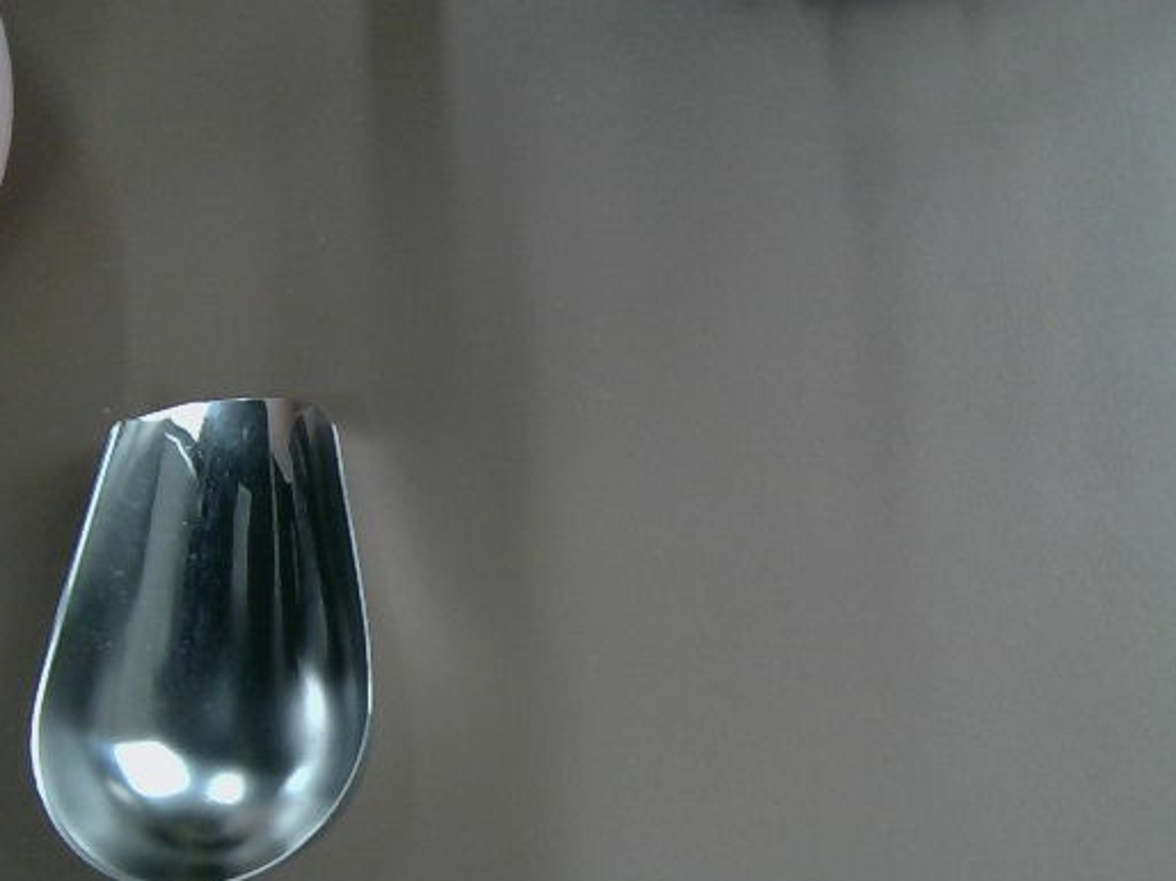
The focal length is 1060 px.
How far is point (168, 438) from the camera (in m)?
0.325
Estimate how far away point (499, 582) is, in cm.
33.7
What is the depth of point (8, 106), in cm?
30.5
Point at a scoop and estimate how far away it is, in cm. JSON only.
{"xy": [202, 710], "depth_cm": 31.4}
